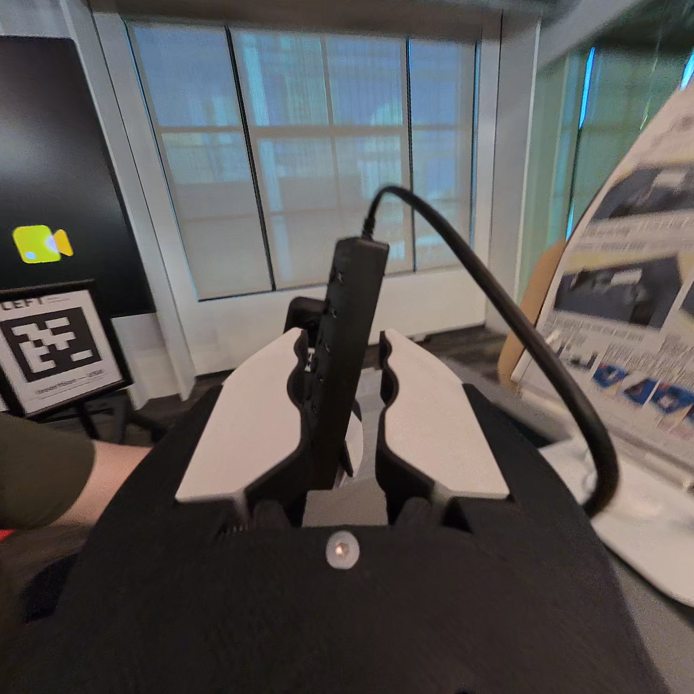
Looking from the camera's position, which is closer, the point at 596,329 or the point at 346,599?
the point at 346,599

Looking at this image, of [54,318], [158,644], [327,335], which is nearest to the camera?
[158,644]

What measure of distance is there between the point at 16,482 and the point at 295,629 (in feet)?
1.513

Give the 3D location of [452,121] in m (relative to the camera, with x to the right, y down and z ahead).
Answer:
(1.058, -2.270, 2.933)

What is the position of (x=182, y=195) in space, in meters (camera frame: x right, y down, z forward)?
(-1.414, -1.299, 2.500)

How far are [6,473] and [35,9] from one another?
9.940 feet

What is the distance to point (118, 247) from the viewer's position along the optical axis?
1204 millimetres

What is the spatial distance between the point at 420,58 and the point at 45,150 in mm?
3110

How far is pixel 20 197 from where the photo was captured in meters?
1.087

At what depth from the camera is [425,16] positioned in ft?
8.185

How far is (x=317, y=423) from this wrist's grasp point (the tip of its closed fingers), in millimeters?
76

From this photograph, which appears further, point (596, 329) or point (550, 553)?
point (596, 329)

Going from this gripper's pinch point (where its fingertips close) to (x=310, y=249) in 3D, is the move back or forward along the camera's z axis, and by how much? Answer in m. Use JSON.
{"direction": "forward", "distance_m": 2.755}

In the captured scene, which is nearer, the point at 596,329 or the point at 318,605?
the point at 318,605

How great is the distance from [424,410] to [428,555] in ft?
0.129

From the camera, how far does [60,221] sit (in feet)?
3.727

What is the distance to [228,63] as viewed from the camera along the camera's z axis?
2.345 metres

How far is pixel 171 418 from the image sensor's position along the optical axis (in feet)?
7.312

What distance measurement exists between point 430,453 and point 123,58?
132.80 inches

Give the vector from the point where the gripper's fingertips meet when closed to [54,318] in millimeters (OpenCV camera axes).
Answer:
(-715, -64, 569)

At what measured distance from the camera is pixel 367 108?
2.705 meters

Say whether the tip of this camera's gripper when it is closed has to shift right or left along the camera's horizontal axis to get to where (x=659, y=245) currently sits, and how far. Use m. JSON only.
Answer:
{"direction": "right", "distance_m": 0.337}

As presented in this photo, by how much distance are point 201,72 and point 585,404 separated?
11.049ft

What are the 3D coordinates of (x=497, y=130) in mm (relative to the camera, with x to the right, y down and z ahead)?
(1524, -2190, 2947)

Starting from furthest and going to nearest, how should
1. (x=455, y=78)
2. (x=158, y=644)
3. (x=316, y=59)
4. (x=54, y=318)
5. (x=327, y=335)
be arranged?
(x=455, y=78) > (x=316, y=59) > (x=54, y=318) > (x=327, y=335) > (x=158, y=644)

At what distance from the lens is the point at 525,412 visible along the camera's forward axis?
24.02 inches

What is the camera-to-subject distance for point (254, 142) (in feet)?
8.351
